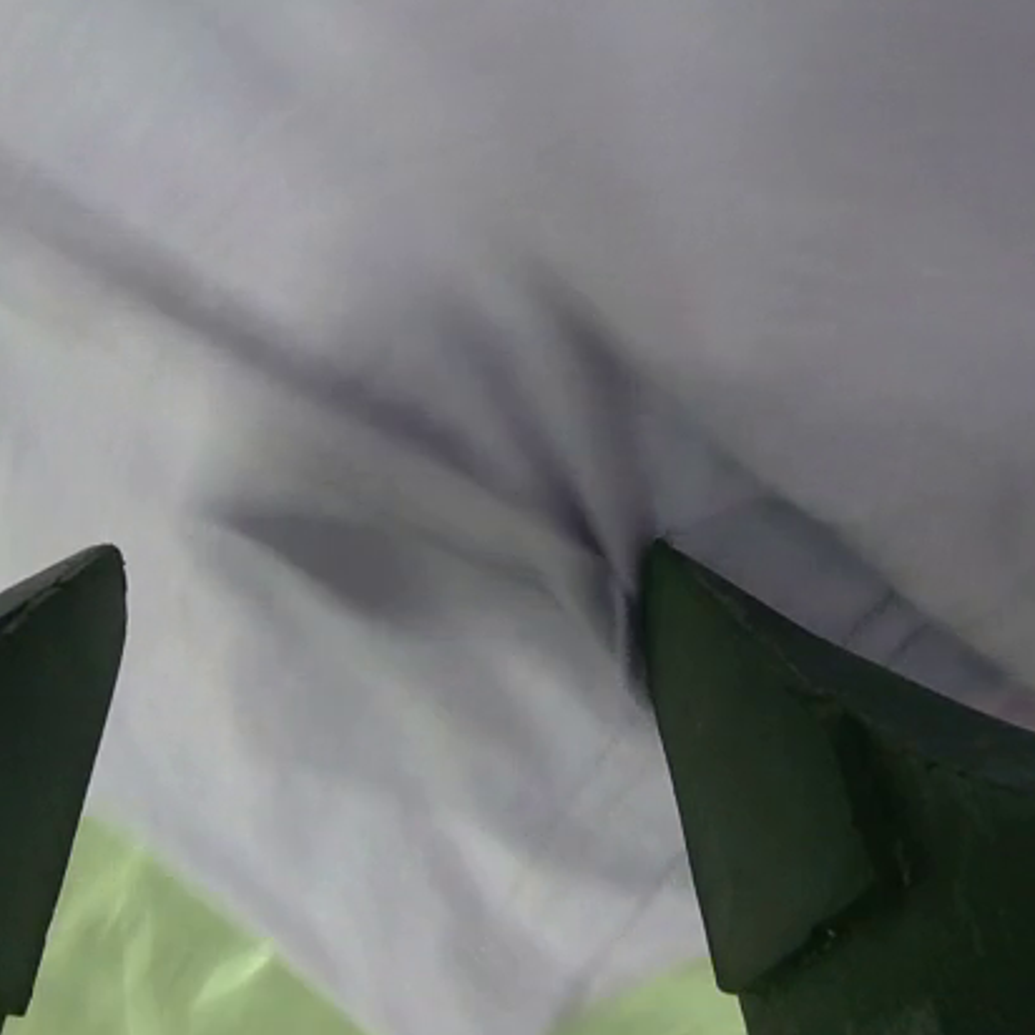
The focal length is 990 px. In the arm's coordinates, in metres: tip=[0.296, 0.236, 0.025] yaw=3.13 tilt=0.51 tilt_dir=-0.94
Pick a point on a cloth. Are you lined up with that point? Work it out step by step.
Cloth: pixel (375, 239)
Going straight down, the gripper lands at: (408, 529)
Gap right in the picture: about -0.005 m
Gap up in the picture: about 0.048 m
Picture right, in the arm's axes = (cos(yaw), sin(yaw)) = (cos(3.13), sin(3.13)) = (-1.000, 0.012)
Picture up, in the arm's axes = (-sin(yaw), cos(yaw)) = (-0.012, -1.000)
Move = gap right * picture right + gap up * picture up = -0.005 * (-1.000, 0.012) + 0.048 * (-0.012, -1.000) = (0.004, -0.048) m
Target = tip + move = (0.296, 0.236) + (0.004, -0.048) = (0.300, 0.188) m
Distance to move = sqrt(0.004^2 + (-0.048)^2) = 0.048 m
Lined up (within 0.02 m)? 0.048 >= 0.02, so no
